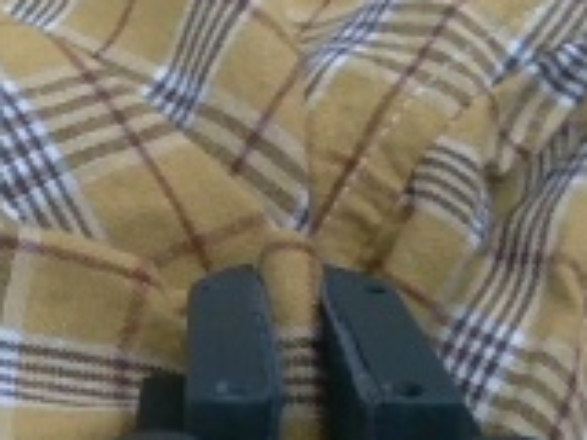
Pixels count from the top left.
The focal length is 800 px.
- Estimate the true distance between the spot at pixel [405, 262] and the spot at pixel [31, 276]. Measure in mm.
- About 53 mm.
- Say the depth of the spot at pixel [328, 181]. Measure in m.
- About 0.124 m.
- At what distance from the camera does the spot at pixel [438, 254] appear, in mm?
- About 116 mm.
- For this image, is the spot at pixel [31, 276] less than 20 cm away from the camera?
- Yes.
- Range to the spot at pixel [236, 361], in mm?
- About 82 mm.
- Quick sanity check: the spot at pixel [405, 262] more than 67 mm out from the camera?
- Yes.
